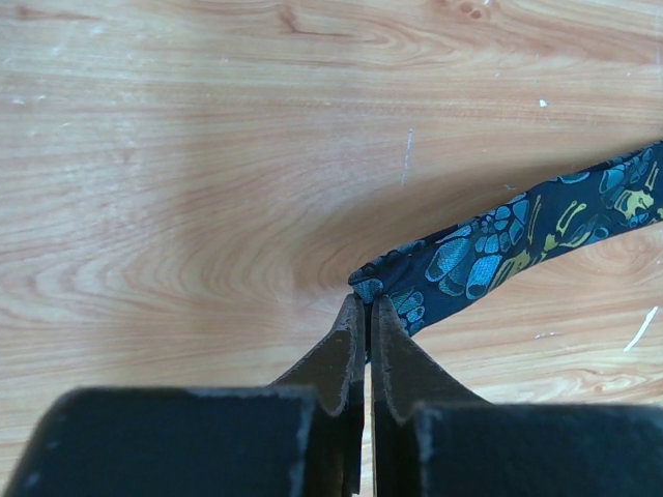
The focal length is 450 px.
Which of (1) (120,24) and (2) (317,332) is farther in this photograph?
(2) (317,332)

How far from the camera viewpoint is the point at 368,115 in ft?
0.567

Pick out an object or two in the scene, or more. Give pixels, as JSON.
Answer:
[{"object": "tie", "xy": [549, 216]}]

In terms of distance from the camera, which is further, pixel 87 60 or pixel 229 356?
pixel 229 356

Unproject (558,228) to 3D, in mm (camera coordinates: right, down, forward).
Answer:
(107, -10, 202)

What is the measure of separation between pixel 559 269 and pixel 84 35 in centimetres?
22.3

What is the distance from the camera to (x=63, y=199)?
5.97 inches

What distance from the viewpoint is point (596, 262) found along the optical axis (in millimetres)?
230

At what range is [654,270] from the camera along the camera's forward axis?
246 mm

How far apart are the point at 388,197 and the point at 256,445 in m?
0.159

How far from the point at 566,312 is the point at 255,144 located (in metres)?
0.184

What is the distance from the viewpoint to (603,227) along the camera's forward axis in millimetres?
214

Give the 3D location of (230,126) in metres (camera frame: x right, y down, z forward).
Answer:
(-0.035, -0.042, 0.160)

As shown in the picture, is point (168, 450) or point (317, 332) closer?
point (168, 450)

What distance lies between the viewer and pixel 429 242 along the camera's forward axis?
17.1cm

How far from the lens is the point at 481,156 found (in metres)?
0.192

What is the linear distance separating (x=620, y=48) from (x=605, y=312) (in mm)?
140

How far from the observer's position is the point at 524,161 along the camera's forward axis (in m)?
0.199
